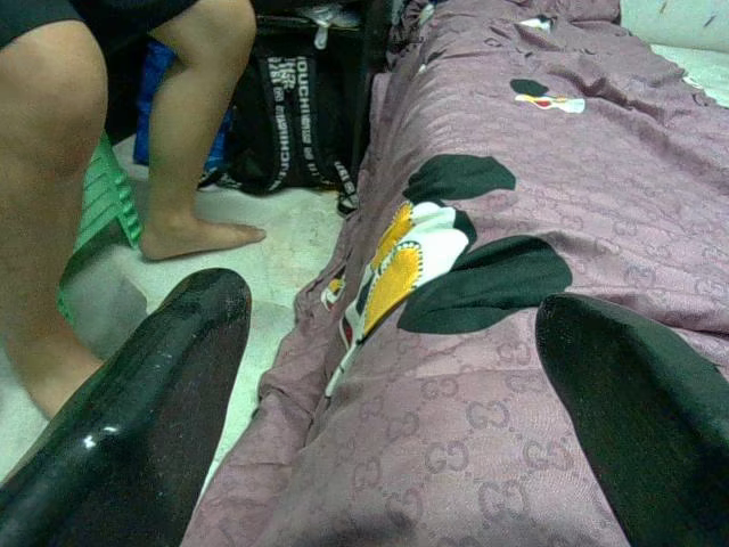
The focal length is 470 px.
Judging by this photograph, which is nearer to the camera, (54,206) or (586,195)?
(586,195)

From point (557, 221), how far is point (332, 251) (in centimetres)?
71.4

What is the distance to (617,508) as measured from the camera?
0.250 feet

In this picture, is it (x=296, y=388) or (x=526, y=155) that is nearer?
(x=526, y=155)

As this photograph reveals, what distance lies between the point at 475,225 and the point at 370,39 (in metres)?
0.838

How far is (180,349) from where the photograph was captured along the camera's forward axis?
0.068m

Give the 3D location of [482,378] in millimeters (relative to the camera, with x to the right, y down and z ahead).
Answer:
(50, 46, 202)

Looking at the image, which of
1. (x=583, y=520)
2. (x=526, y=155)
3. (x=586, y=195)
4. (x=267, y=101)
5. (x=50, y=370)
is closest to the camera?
(x=583, y=520)

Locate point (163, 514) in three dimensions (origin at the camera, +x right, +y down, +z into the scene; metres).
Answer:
(-0.029, 0.035, 0.066)

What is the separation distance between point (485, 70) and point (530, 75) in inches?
2.70

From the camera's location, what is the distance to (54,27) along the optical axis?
0.412m

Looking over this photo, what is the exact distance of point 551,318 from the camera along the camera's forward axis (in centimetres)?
9.8

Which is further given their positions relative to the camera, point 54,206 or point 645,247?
point 54,206

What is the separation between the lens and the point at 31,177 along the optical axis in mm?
451

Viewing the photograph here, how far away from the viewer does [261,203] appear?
1133 millimetres

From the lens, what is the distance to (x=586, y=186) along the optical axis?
386mm

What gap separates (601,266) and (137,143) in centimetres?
125.8

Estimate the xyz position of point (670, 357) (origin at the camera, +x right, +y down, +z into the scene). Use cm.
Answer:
(4.4, 1.2, 6.8)

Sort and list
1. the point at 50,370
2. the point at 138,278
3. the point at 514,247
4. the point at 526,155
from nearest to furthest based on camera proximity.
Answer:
the point at 514,247 < the point at 526,155 < the point at 50,370 < the point at 138,278

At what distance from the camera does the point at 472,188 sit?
376 mm

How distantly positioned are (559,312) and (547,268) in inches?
7.48

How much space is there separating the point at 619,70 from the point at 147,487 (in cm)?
88.4

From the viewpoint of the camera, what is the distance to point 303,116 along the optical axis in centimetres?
107.8
